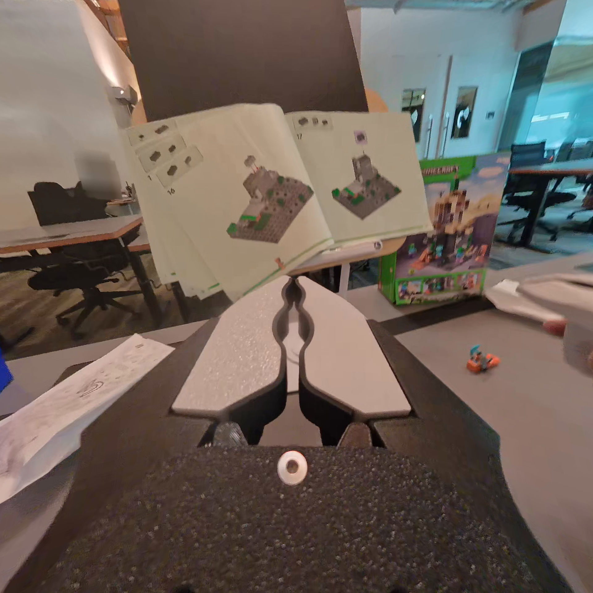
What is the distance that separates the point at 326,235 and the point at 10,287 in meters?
4.45

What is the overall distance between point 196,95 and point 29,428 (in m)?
0.42

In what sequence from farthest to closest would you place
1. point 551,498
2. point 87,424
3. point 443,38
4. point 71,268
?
point 443,38, point 71,268, point 87,424, point 551,498

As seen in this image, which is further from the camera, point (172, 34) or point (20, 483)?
point (172, 34)

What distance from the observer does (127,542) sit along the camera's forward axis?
4.0 cm

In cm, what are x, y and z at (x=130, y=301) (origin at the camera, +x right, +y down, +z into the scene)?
(-153.7, 5.0, 230.0)

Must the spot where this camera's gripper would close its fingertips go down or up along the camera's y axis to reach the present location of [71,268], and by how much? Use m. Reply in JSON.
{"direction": "up", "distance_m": 0.183}

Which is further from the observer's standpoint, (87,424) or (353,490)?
(87,424)

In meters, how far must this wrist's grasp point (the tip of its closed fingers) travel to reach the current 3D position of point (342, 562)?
0.12

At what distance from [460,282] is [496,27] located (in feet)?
20.87

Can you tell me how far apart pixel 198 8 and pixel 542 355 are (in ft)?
2.11

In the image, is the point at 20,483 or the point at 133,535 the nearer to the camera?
the point at 133,535

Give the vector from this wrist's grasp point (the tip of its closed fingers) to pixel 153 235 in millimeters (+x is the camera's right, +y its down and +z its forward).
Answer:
(-160, -60, 137)

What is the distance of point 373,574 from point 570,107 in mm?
7204

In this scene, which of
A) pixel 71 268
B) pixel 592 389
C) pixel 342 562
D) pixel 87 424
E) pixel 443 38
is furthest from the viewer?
pixel 443 38

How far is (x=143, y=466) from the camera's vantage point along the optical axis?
0.05m

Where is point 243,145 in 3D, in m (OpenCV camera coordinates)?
(-0.058, -0.163, 0.269)

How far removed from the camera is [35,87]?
3025mm

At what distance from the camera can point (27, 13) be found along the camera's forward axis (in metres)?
2.78

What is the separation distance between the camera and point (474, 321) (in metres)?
0.45

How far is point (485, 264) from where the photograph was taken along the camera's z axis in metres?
0.50

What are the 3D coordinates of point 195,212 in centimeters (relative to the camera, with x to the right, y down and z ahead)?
(-10.9, -9.0, 26.9)

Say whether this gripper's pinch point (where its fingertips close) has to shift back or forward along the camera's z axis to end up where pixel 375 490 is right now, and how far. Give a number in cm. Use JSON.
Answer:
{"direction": "back", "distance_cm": 9.7}

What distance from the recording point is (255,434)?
0.889ft

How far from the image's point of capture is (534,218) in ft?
8.43

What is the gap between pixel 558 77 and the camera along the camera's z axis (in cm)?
421.0
